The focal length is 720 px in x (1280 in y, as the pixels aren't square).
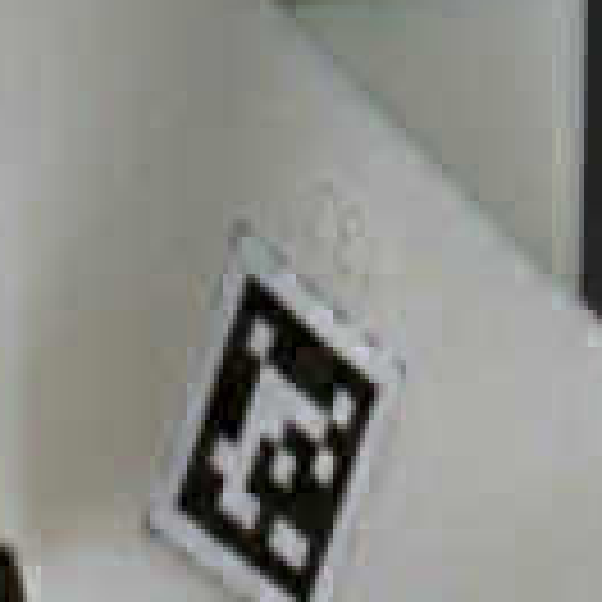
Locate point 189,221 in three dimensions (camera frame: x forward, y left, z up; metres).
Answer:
(0.089, 0.014, 0.006)

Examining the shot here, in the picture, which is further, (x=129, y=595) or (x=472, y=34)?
(x=472, y=34)

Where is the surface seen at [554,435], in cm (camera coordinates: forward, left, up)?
(10.0, -3.5, -1.1)

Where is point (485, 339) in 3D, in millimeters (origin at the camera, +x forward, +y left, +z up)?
(96, -25, -3)

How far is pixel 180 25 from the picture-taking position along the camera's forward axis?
84 mm

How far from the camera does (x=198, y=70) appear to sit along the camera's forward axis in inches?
3.37

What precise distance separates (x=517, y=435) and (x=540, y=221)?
0.123 feet

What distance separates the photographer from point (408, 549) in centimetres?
10.0

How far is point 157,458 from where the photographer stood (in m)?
0.093

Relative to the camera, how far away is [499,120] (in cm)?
12.5

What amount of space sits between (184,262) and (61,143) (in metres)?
0.016

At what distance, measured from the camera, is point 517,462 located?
10.0cm

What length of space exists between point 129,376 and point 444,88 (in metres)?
0.061

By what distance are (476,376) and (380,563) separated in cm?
2.0

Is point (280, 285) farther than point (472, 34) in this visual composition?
No

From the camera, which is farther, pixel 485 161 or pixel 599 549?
pixel 485 161

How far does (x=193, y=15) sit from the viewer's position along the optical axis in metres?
0.084

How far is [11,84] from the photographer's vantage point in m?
0.084

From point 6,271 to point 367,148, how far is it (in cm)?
4.4

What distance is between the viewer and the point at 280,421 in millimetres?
95
